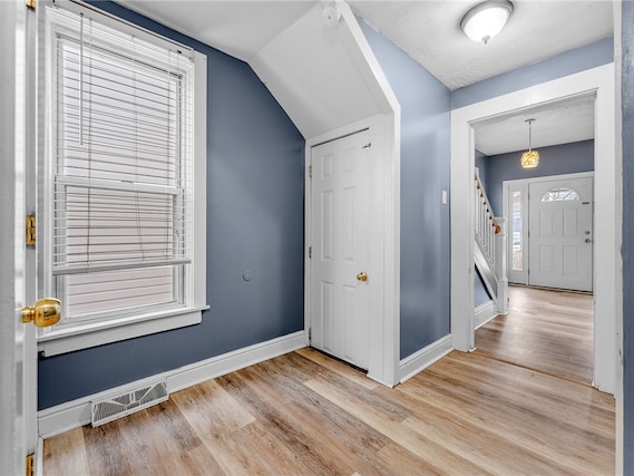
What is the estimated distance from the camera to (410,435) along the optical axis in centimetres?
163

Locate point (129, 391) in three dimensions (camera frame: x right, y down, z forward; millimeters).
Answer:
(-1166, 958, 1786)

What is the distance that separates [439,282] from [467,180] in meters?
1.01

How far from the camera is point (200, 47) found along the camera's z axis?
2.08 m

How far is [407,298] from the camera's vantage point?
92.4 inches

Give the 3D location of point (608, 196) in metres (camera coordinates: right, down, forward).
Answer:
(2.09, -0.29, 2.13)

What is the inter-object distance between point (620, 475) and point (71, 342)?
2.22 meters

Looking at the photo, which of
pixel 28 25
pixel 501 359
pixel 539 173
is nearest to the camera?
pixel 28 25

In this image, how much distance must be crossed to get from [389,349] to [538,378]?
4.01 ft

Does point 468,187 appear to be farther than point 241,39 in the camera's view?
Yes

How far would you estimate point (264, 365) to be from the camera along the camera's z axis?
2382mm

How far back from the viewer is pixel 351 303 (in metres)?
2.45

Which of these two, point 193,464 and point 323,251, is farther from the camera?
point 323,251

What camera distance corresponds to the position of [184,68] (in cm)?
201

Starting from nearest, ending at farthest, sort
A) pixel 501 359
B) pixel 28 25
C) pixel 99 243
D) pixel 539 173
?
pixel 28 25 → pixel 99 243 → pixel 501 359 → pixel 539 173

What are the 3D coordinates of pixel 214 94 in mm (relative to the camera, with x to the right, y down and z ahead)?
(-766, -1073, 2156)

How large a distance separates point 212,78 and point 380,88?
1232mm

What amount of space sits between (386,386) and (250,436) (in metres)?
1.03

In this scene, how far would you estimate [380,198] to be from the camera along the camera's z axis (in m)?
2.21

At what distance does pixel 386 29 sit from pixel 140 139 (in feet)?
6.16

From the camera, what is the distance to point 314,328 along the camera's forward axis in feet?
8.97

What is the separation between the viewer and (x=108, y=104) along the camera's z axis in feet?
5.64
